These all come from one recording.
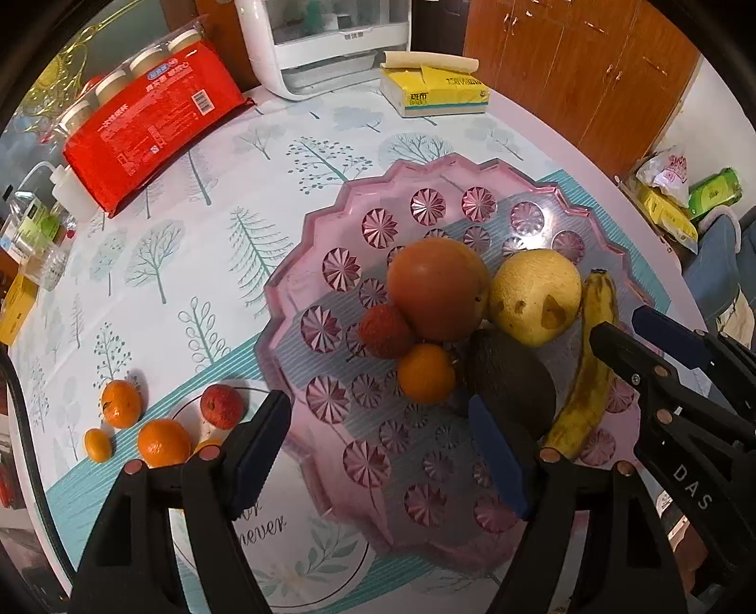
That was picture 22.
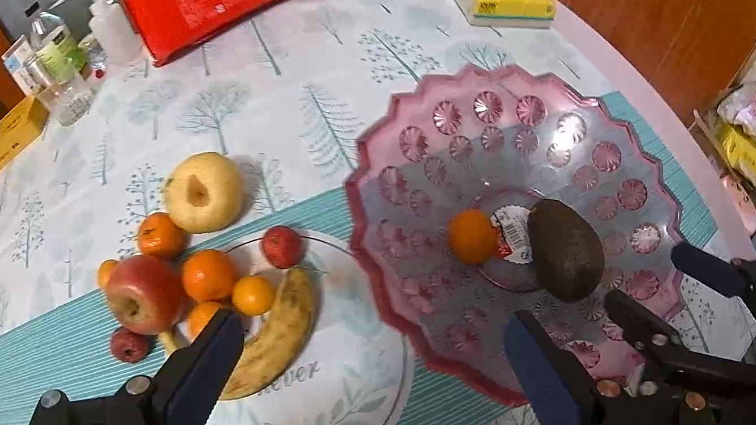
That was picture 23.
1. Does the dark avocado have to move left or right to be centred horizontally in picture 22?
left
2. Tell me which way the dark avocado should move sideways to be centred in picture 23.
left
